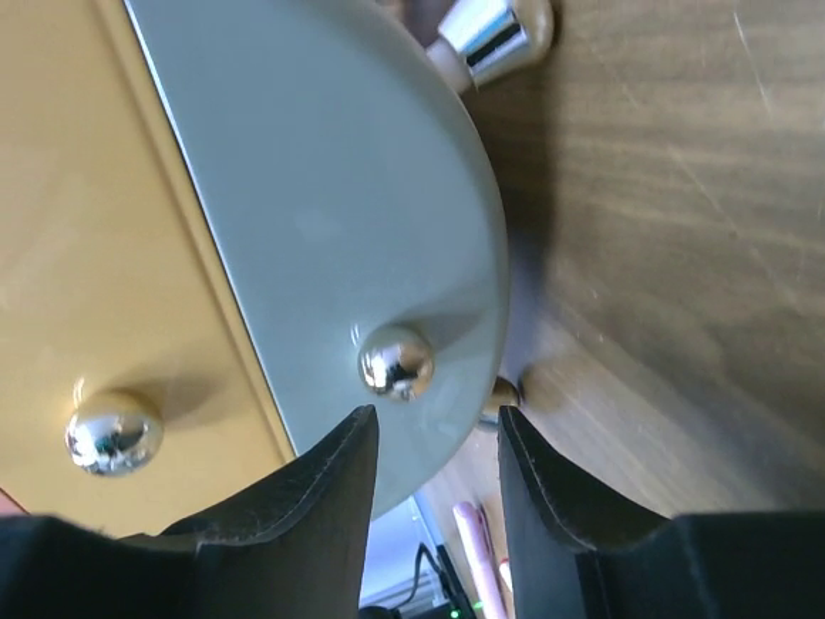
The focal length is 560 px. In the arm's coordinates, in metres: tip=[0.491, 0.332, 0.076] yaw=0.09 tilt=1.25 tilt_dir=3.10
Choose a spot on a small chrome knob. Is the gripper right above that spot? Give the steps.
Small chrome knob: at (115, 433)
Where the gripper would land: (618, 368)
Offset right in the picture ~ -0.019 m
Offset up in the picture ~ 0.005 m, after correcting for the viewing angle (in raw pixels, the point is below the landing spot)
Picture right, in the arm's axes = (cos(yaw), sin(yaw)) = (cos(0.09), sin(0.09)) = (0.996, 0.090)
Picture up, in the arm's axes = (-sin(yaw), cos(yaw)) = (-0.090, 0.996)
Move = offset right * picture right + offset up * picture up = -0.019 * (0.996, 0.090) + 0.005 * (-0.090, 0.996) = (-0.019, 0.003) m
New position = tip + move = (0.491, 0.332) + (-0.019, 0.003) = (0.472, 0.335) m
Distance to move = sqrt((-0.019)**2 + 0.003**2) = 0.019 m
Lined up (within 0.02 m)? 0.019 < 0.02, so yes
